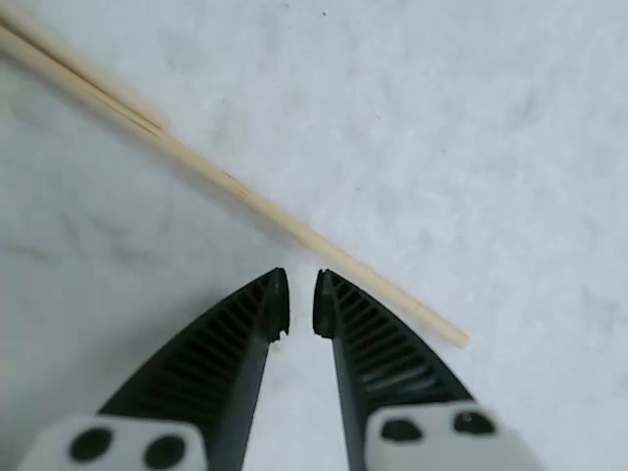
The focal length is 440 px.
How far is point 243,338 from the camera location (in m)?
0.104

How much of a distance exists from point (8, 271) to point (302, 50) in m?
0.124

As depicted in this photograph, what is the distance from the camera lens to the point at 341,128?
16.9 cm

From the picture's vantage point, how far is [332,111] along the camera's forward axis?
168 millimetres

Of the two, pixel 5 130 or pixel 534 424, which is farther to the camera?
pixel 534 424

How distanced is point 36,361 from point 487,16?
209 mm

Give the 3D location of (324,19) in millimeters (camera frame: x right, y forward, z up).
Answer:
(0, 169, 82)

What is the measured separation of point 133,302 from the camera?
5.79 inches

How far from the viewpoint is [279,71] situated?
163 millimetres

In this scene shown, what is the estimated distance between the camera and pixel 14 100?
0.137 m

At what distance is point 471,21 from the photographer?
183 mm

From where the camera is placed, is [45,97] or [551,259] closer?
[45,97]

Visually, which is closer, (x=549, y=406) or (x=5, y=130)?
(x=5, y=130)

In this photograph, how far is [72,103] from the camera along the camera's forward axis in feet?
0.473

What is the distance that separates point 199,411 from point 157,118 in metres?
0.103

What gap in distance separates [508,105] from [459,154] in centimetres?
3.2

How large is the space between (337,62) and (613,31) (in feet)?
0.448

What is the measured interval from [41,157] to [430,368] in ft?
0.437

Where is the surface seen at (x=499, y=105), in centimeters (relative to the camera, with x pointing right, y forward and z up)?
(7.4, 18.8, 5.5)

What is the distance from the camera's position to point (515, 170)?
190 mm

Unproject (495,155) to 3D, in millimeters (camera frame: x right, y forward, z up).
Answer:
(72, 187, 34)
